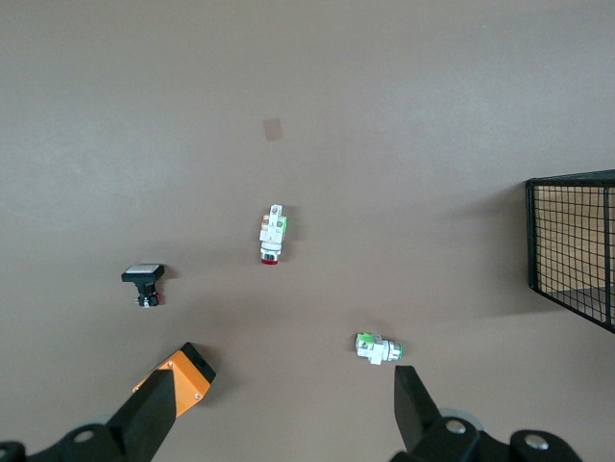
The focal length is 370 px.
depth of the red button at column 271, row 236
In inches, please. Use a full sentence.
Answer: The camera is 19.9 inches from the red button at column 271, row 236.
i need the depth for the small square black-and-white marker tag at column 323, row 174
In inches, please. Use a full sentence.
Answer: I can't tell, because I don't see any small square black-and-white marker tag.
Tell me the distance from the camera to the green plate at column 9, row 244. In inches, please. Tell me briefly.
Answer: The camera can't see the green plate from here.
